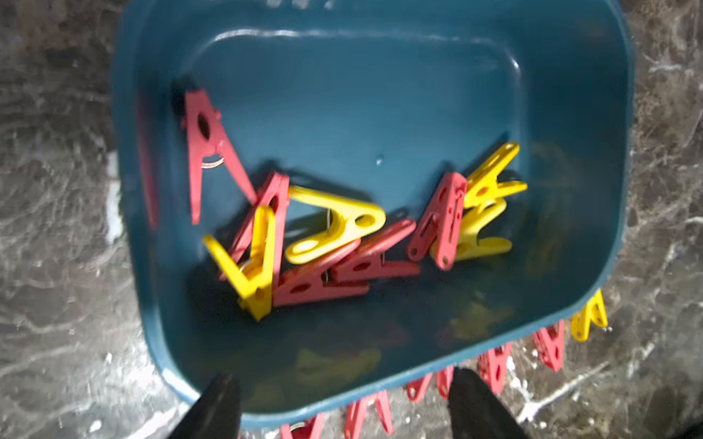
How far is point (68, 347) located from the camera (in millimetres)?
168

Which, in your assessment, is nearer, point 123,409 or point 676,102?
point 123,409

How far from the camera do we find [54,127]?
14.6 cm

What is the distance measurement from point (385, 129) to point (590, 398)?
31.6 cm

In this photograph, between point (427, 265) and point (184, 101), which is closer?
point (184, 101)

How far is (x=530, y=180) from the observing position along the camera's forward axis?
0.845 ft

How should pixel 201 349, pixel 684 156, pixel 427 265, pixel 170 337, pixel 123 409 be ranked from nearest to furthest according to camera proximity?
pixel 170 337, pixel 201 349, pixel 123 409, pixel 427 265, pixel 684 156

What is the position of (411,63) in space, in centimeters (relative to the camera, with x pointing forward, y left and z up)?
(20.6, -3.5, 8.6)

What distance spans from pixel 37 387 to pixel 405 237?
0.631 ft

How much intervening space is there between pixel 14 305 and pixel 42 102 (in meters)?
0.081

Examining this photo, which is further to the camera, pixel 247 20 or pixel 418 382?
pixel 418 382

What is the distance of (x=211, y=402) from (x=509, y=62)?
0.246 m

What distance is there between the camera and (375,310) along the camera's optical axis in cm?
20.2

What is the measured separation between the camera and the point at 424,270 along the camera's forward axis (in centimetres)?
23.1

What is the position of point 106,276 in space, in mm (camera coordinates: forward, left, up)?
(167, 112, -24)

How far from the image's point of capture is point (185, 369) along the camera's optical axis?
0.421 ft

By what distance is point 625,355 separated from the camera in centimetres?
36.8

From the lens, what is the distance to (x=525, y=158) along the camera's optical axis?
256mm

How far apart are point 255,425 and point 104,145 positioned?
0.410ft

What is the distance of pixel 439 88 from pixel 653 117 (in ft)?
0.778

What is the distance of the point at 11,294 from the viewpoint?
0.504 feet

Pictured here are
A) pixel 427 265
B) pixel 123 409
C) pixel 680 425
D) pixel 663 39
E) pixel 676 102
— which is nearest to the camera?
pixel 123 409

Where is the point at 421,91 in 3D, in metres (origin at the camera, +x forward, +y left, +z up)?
(0.213, -0.041, 0.072)
